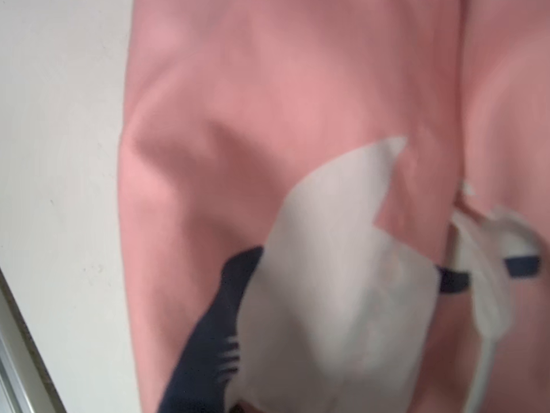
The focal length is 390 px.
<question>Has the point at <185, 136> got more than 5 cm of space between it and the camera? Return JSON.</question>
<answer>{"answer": true}</answer>
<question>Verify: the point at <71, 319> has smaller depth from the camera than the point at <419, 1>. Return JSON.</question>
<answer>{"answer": false}</answer>
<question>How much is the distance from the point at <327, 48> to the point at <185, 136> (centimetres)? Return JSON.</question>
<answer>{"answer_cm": 3.2}</answer>
